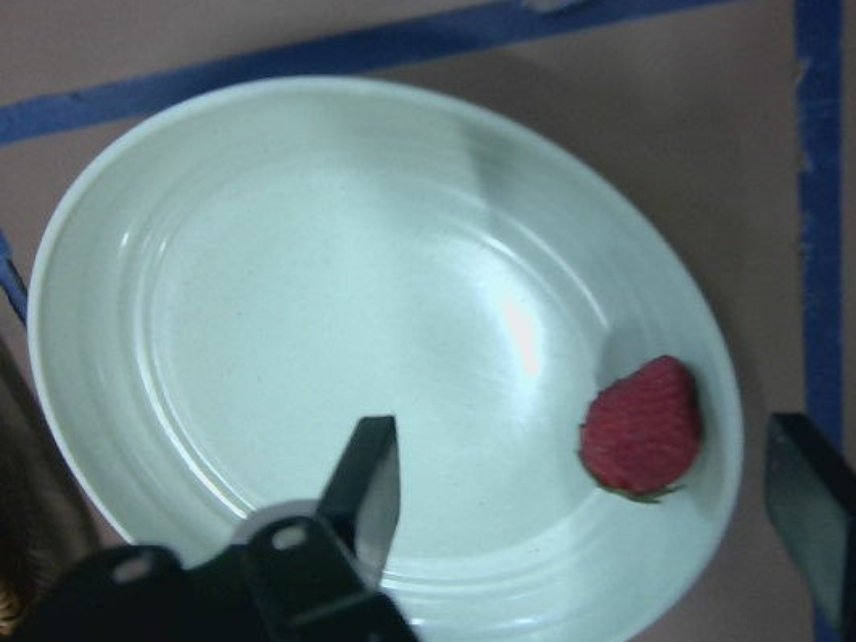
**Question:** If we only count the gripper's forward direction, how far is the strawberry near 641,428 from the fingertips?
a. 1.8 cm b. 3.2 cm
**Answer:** b

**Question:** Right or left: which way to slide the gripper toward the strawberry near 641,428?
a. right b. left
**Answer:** a

